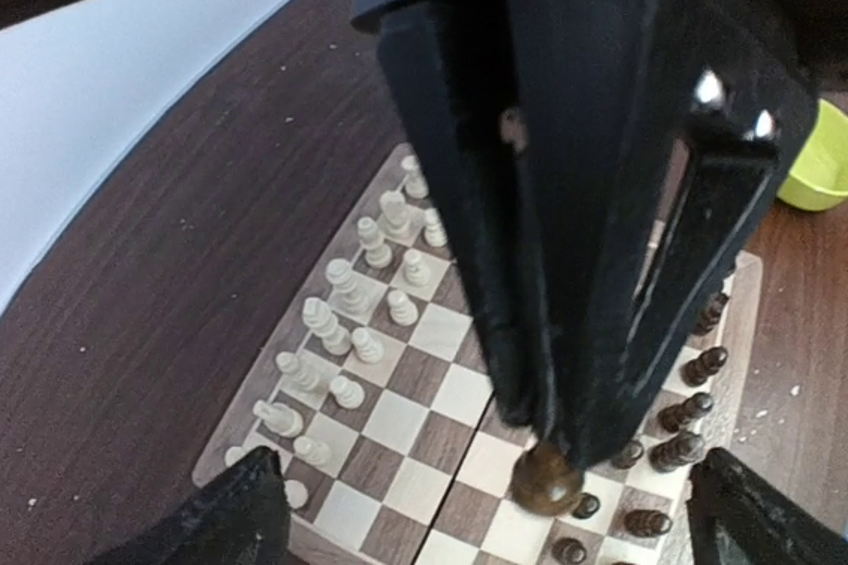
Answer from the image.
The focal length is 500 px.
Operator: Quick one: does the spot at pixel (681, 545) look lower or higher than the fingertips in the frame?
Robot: Lower.
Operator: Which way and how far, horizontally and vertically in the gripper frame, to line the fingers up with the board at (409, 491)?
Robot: Left: 4.3 cm, down: 14.8 cm.
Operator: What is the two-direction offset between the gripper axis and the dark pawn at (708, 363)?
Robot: Right: 11.8 cm, down: 8.5 cm.
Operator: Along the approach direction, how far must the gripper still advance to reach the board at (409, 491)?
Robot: Approximately 10.0 cm.
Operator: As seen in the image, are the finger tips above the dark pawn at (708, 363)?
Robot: No.
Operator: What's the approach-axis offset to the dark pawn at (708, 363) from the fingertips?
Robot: Approximately 13.1 cm.
